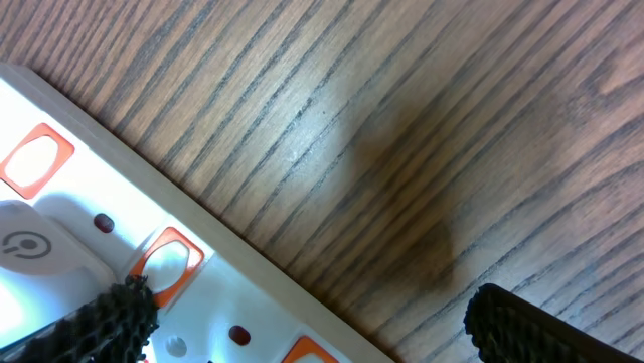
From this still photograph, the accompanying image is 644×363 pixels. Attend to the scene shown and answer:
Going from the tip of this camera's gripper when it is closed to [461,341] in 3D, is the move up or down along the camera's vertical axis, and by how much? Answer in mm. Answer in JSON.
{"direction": "down", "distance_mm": 22}

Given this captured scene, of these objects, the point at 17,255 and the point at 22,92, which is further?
the point at 22,92

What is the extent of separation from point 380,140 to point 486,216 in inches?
1.68

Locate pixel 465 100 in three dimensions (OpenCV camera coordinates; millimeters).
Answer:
(46, -25, 103)

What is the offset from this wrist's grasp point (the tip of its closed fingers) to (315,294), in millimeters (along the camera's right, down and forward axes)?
(-1, 7, 25)

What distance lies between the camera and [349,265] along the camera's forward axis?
0.381ft

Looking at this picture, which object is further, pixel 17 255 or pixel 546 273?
pixel 546 273

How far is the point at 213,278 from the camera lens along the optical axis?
101mm

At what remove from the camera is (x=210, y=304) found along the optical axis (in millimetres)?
100

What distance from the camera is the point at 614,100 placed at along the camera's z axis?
0.10 metres

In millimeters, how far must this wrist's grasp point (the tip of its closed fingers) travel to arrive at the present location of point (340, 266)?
24

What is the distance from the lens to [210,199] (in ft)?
0.40

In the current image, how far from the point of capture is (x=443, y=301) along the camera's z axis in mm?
113

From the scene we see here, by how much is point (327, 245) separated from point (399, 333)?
4.1 cm

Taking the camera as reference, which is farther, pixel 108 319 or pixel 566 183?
pixel 566 183

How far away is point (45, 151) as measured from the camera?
0.10 m

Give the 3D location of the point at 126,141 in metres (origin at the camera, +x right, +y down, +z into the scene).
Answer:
(-0.073, -0.015, 0.123)

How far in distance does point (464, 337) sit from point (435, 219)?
0.04 m

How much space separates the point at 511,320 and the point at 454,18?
0.09 metres

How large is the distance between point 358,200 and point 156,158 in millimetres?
77

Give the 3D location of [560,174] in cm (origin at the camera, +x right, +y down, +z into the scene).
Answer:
(7.6, -0.2, 10.1)

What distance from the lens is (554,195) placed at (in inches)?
4.04

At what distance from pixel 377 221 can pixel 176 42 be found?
0.09 meters

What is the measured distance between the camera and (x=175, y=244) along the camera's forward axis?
10.2cm

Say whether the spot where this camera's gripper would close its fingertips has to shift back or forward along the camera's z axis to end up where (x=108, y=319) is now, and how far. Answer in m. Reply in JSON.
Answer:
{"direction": "back", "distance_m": 0.022}
